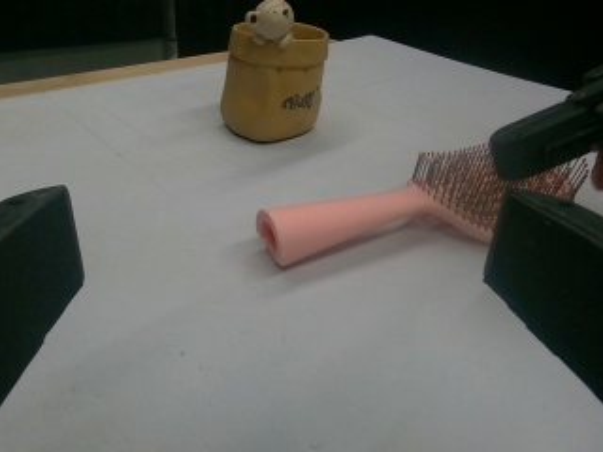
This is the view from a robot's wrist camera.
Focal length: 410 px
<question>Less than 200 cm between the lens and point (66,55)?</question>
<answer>yep</answer>
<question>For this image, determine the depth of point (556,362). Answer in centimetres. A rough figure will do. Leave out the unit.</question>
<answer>19</answer>
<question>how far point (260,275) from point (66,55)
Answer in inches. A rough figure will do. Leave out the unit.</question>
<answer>68</answer>
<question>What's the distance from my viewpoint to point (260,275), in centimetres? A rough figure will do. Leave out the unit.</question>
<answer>21</answer>
